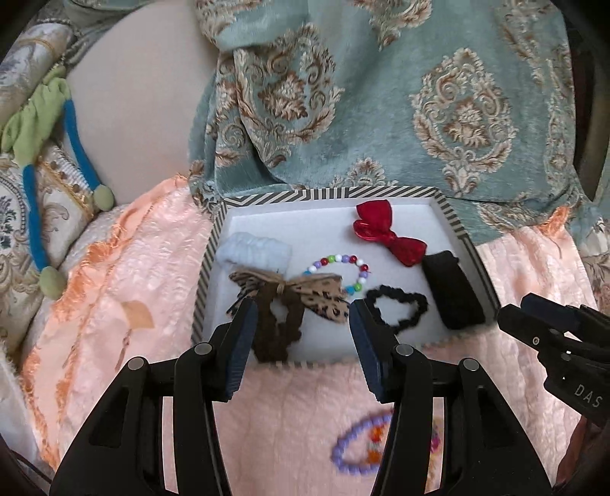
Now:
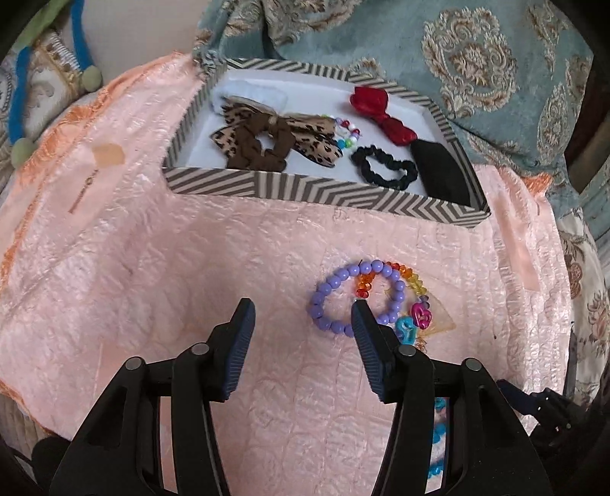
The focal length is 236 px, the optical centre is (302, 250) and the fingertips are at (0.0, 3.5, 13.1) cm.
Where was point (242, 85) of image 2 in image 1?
[244, 241]
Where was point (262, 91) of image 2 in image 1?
[264, 248]
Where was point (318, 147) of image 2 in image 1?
[327, 311]
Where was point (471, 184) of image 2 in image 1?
[486, 289]
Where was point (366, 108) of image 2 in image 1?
[371, 233]
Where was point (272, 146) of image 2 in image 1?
[284, 316]
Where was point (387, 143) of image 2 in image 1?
[398, 268]
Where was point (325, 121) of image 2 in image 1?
[330, 280]
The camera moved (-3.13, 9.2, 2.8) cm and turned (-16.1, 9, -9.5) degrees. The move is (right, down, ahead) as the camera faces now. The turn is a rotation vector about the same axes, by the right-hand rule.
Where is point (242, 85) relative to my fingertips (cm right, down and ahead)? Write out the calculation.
Same point in image 1: (244, 241)
Lens distortion: too large to triangulate
Depth by eye ≈ 21.3 cm
Right of the camera ≈ -6.7 cm
Down from the camera ≈ -18.6 cm
Offset = (right, down, depth) − fingertips = (-6.7, -18.6, 21.3) − (0.0, 3.5, 13.1) = (-6.7, -22.1, 8.2) cm
Between the fingers? no
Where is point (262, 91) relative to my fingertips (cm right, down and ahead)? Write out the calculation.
Same point in image 1: (264, 248)
Lens distortion: too large to triangulate
Depth by eye ≈ 21.4 cm
Right of the camera ≈ -4.4 cm
Down from the camera ≈ -17.4 cm
Offset = (right, down, depth) − fingertips = (-4.4, -17.4, 21.4) − (0.0, 3.5, 13.1) = (-4.4, -20.9, 8.3) cm
Between the fingers? no
